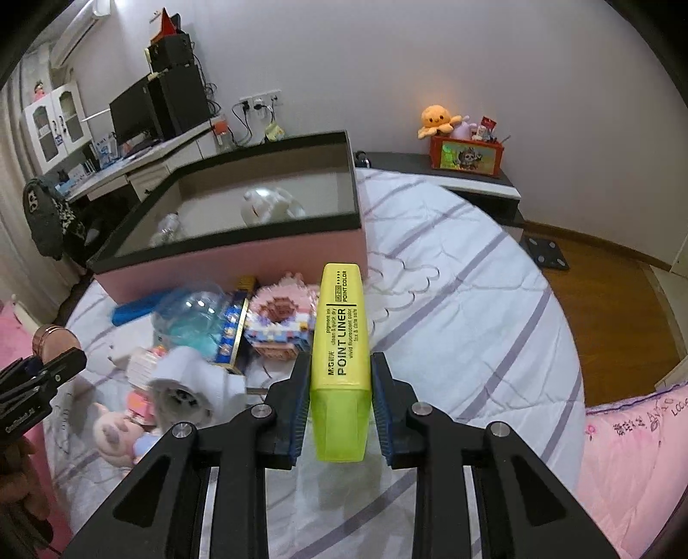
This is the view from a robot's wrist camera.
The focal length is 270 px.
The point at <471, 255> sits 8.1 in from the camera.
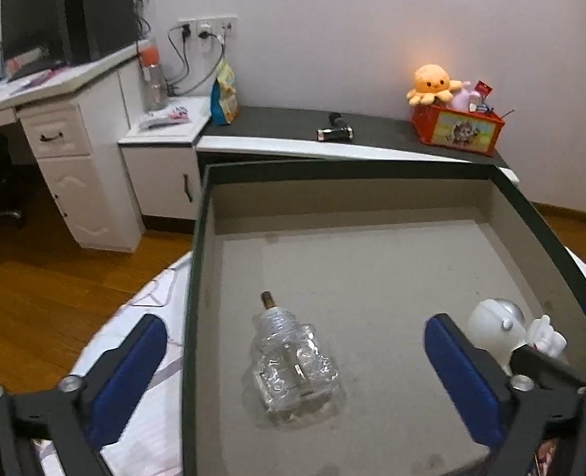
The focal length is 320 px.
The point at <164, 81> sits 42.3 in from the camera.
